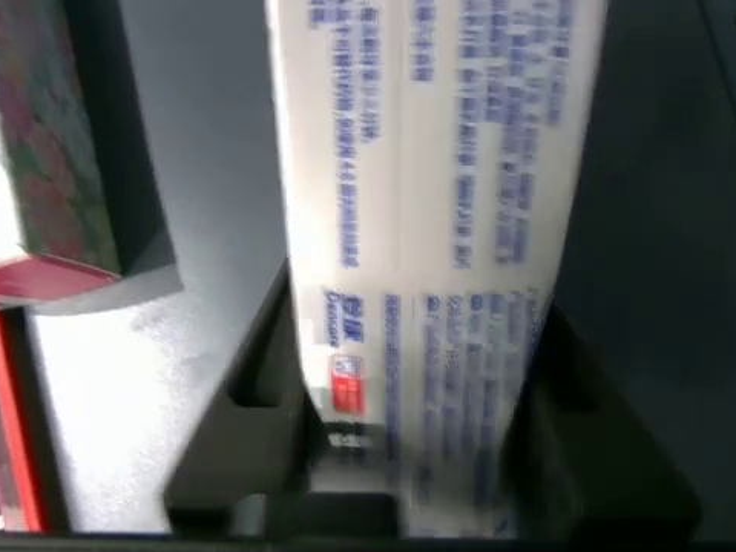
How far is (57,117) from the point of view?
151mm

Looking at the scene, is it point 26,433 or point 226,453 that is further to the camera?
point 26,433

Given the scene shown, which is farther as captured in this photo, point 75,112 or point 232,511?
point 75,112

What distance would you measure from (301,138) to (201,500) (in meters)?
0.051

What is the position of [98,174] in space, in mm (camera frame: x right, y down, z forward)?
(-94, -36, 174)

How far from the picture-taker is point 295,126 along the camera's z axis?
0.066m

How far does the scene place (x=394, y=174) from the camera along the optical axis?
7.0 cm

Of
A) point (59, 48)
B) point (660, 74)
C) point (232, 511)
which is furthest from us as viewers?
point (660, 74)

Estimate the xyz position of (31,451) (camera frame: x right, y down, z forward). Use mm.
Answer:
(-113, 59, 166)

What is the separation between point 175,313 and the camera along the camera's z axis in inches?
6.81

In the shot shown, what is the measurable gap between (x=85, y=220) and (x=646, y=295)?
20.0 centimetres

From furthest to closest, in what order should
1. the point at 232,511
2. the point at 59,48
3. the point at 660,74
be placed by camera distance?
1. the point at 660,74
2. the point at 59,48
3. the point at 232,511

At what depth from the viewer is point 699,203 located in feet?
0.667

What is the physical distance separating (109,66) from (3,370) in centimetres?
11.2

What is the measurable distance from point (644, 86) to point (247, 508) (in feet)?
0.713

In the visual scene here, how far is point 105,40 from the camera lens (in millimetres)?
180

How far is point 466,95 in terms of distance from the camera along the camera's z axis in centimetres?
6.5

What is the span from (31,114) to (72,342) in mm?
76

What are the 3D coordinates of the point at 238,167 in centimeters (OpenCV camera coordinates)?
(-4.7, -3.9, 18.1)

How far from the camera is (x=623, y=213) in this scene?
0.198 meters

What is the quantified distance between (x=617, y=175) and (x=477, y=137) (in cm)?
15.8

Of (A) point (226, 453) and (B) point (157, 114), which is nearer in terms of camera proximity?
(A) point (226, 453)

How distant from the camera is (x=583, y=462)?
2.96 inches
